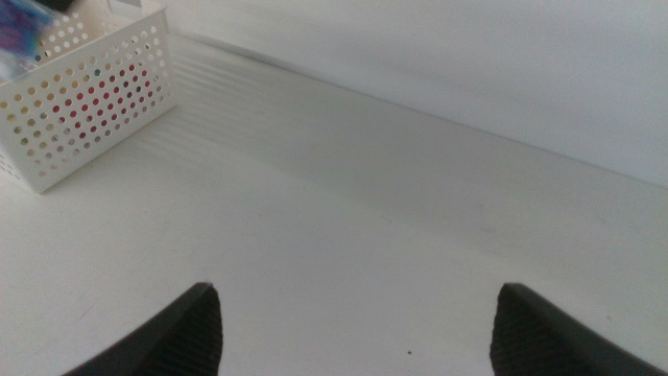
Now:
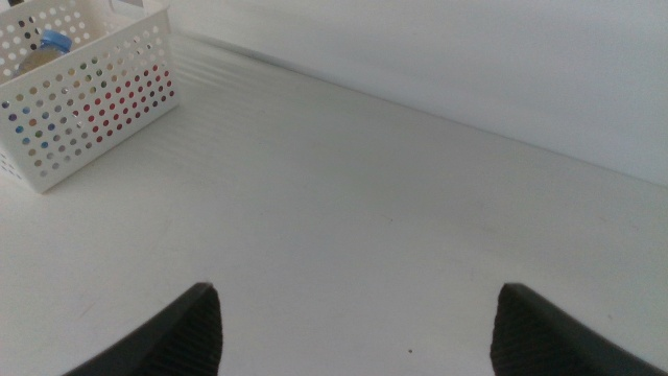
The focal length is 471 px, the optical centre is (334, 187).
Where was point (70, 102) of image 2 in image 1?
[68, 103]
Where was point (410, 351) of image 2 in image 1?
[409, 352]
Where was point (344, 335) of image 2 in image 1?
[344, 336]
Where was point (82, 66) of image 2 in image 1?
[81, 66]
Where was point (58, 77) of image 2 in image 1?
[57, 78]
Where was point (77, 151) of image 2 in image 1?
[75, 152]
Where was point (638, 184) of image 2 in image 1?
[636, 184]
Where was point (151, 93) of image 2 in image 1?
[149, 93]
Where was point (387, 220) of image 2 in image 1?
[386, 221]
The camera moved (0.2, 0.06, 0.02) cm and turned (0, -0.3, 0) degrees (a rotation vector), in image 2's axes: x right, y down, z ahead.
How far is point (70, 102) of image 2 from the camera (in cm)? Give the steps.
In image 1: (68, 103)
Lens distortion: small
With the camera's turn undone = (68, 103) rotated by (0, 0.3, 0) degrees = (71, 103)
Disparity in x = 71 − 70 = 1 px, too small to triangulate
Depth by eye ≈ 53.8 cm
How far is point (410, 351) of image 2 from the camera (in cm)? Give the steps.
In image 1: (409, 352)
Lens distortion: small
With the camera's turn undone = (409, 352) rotated by (0, 0.3, 0) degrees = (412, 352)
Disparity in x = 412 − 410 = 2 px, too small to triangulate
Depth by eye ≈ 41.0 cm
